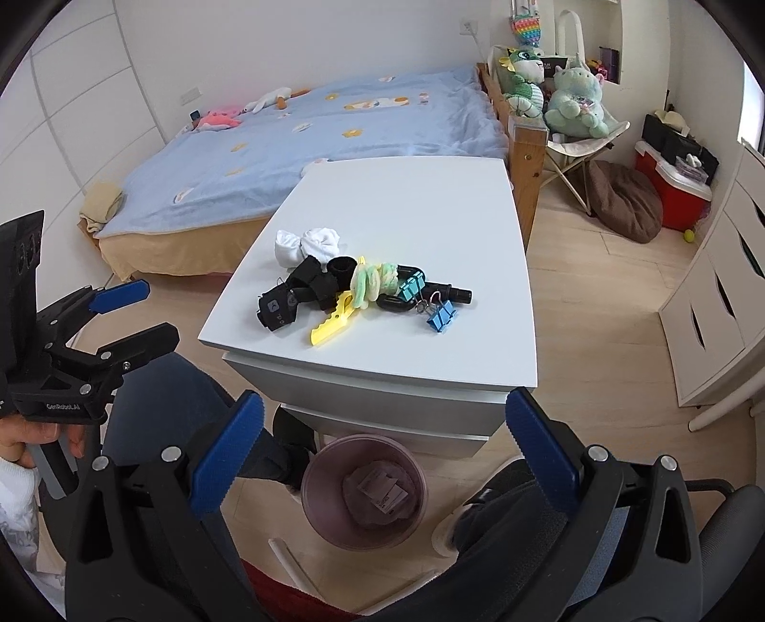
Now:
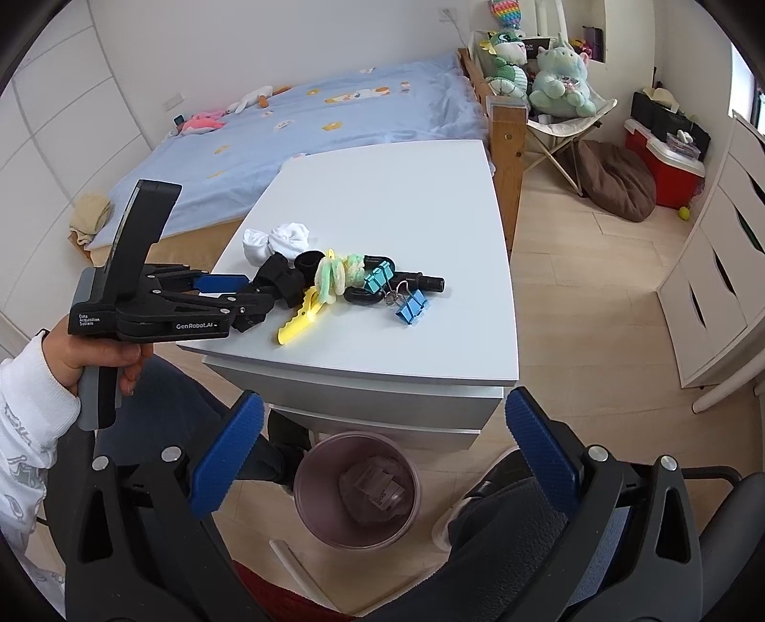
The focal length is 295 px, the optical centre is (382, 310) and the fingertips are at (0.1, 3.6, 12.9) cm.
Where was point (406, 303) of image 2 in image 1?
[436, 312]
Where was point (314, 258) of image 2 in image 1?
[346, 263]
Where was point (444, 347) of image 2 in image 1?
[470, 354]
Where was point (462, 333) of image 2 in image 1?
[486, 341]
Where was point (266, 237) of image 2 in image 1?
[298, 239]
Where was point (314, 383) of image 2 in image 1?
[339, 384]
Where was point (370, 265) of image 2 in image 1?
[403, 274]
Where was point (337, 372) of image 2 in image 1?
[368, 373]
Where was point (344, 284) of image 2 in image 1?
[379, 291]
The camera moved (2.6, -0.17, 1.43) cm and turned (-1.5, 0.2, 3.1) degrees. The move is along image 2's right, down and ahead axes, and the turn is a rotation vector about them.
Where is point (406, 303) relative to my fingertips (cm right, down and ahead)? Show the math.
Match in image 1: (436, 312)
Lens distortion: small
Corrected for the turn = (436, 312) rotated by (1.5, -0.2, -3.1) degrees = (435, 301)
Shift in x = 435 − 406 = 29 px
Pixels from centre = 435 − 382 = 53 px
Depth = (focal length × move right − pixels from centre × move ahead) ÷ shift = (295 × 2.6 − 53 × 1.43) ÷ 29 = (767 − 75.79) ÷ 29 = 691.21 ÷ 29 = 23.8 cm
Right of the camera = (x − centre x) × depth ÷ focal length = (406 − 382) × 23.8 ÷ 295 = 1.9 cm
Down from the camera = (y − centre y) × depth ÷ focal length = (303 − 310) × 23.8 ÷ 295 = -0.6 cm
Offset = (right, down, depth) − fingertips = (1.9, -0.6, 23.8) − (0.1, 3.6, 12.9) = (1.8, -4.2, 10.9) cm
Would closing now pinch that exact spot? no
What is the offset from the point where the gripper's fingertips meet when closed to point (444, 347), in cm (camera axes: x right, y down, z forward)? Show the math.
Match in image 1: (470, 354)
Lens distortion: too large to triangulate
Depth ≈ 21.6 cm
Right of the camera = (x − centre x) × depth ÷ focal length = (444 − 382) × 21.6 ÷ 295 = 4.5 cm
Down from the camera = (y − centre y) × depth ÷ focal length = (347 − 310) × 21.6 ÷ 295 = 2.7 cm
Offset = (right, down, depth) − fingertips = (4.5, 2.7, 21.6) − (0.1, 3.6, 12.9) = (4.4, -0.9, 8.7) cm
Would closing now pinch that exact spot? no
